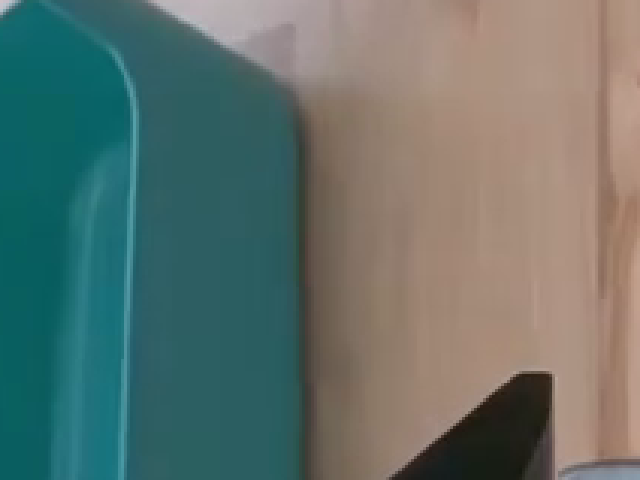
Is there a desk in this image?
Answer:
Yes
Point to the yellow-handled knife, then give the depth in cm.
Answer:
I'd need a view that shows the yellow-handled knife, and this one doesn't.
